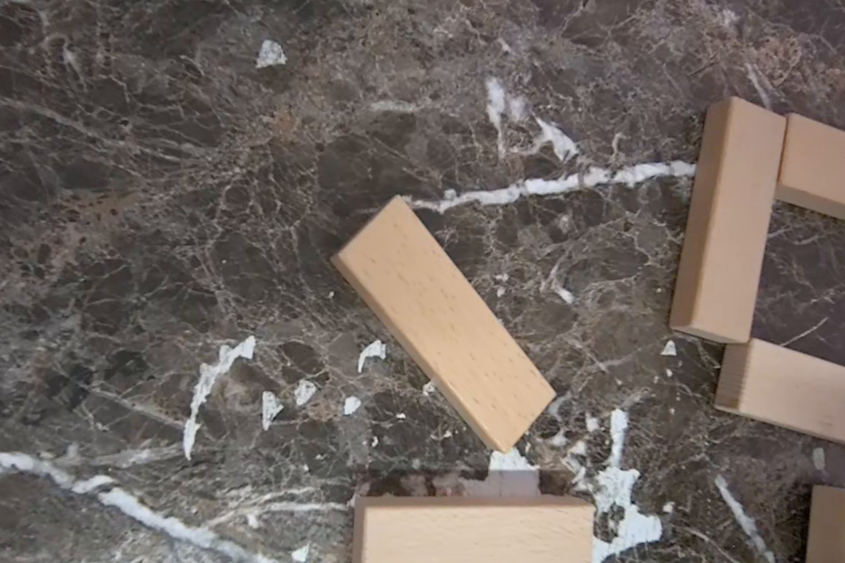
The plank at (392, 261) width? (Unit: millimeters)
32mm
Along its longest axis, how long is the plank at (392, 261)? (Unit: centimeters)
8.9cm
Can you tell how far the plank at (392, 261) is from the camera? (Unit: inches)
8.2in
